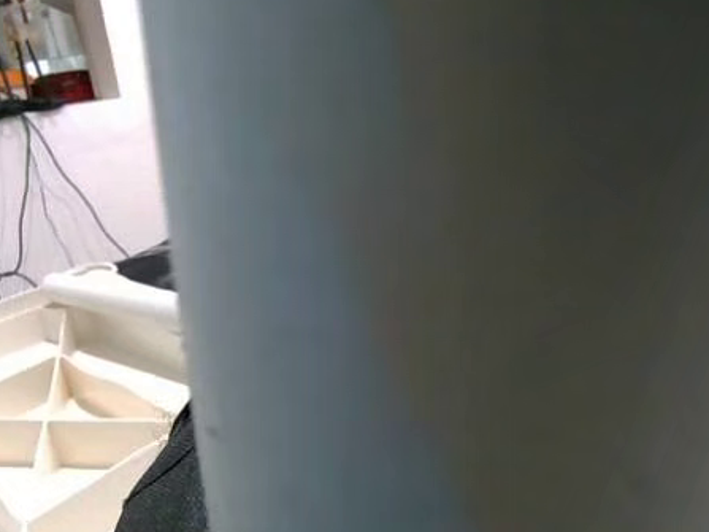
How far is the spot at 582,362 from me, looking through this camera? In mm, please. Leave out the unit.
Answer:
52
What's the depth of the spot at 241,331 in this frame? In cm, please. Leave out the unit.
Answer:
5.7
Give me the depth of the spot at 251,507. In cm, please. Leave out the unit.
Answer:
6.1
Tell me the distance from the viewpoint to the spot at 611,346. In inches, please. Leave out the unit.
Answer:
2.0
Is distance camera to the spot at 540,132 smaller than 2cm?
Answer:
no
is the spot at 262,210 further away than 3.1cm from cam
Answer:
yes
